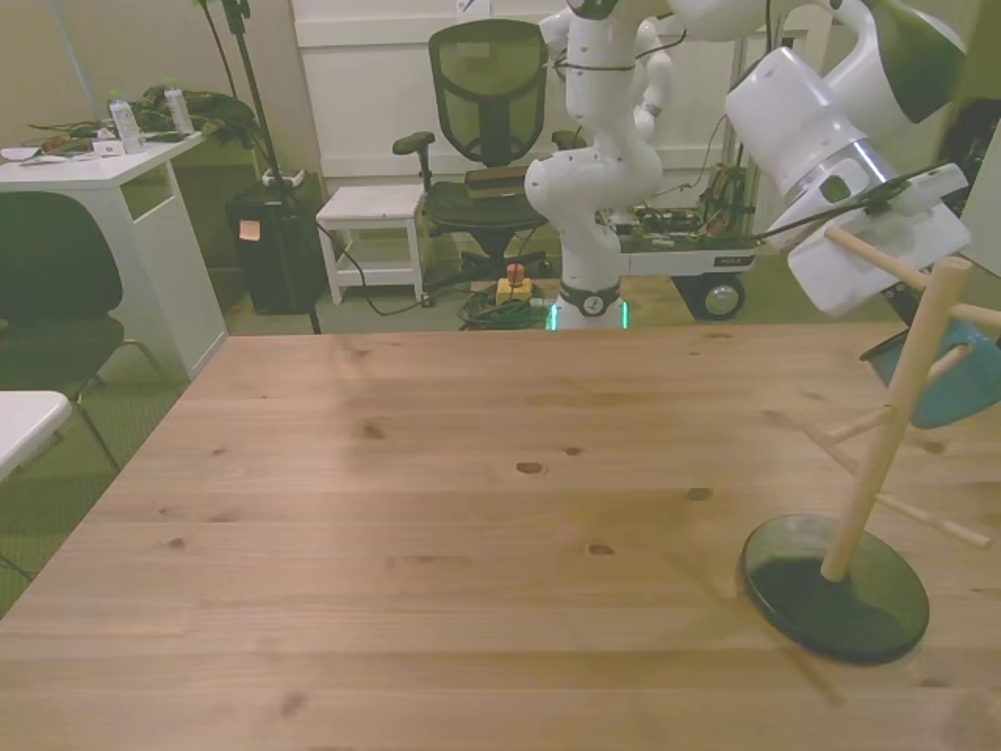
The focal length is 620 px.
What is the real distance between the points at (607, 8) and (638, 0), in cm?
4.6
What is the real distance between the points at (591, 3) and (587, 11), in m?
0.01
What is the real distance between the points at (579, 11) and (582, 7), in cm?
1.2
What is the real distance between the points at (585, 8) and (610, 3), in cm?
3.3
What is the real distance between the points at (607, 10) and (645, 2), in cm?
5.5
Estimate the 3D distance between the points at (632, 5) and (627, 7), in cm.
0.6
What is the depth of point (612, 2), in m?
0.81
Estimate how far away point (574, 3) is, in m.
0.83
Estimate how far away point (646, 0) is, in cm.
83.3
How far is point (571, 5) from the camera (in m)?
0.84
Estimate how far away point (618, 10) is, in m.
0.84
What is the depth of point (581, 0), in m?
0.82
